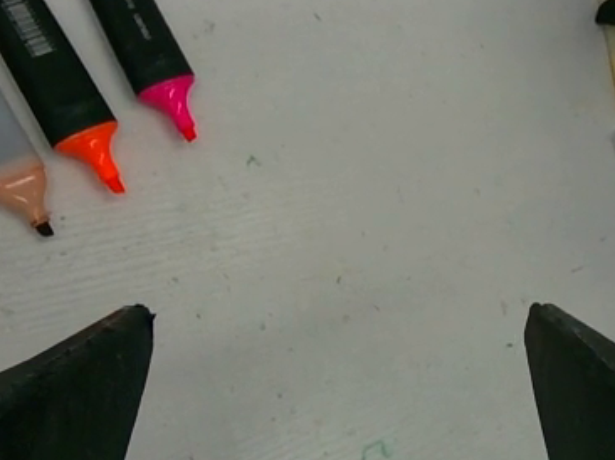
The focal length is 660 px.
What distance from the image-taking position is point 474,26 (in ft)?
1.254

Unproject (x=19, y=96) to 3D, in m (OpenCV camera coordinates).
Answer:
(-0.115, -0.054, 0.274)

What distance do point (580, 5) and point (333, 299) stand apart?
0.279 meters

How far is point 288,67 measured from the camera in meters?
0.327

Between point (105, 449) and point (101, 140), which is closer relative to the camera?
point (105, 449)

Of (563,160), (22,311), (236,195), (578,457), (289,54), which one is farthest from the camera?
(563,160)

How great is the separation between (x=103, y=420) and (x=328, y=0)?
0.902 feet

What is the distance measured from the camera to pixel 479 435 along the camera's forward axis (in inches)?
13.11

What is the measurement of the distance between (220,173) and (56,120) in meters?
0.072

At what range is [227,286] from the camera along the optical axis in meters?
0.296

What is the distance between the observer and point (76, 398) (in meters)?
0.112

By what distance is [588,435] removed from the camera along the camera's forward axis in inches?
4.10

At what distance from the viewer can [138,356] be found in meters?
0.142

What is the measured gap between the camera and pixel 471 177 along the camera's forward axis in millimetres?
361

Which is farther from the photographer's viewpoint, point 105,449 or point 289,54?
point 289,54

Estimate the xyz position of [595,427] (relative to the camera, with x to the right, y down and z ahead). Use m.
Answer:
(0.046, 0.032, 0.102)

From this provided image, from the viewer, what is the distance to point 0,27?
0.267m

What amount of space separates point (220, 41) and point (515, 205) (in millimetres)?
187

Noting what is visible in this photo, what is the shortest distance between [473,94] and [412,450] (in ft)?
0.654

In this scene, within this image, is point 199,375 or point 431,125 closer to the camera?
point 199,375

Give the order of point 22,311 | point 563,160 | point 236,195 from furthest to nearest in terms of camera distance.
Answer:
point 563,160
point 236,195
point 22,311

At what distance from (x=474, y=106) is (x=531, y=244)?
3.42 inches

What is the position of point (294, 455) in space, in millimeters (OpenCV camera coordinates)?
(-5, 99, 294)
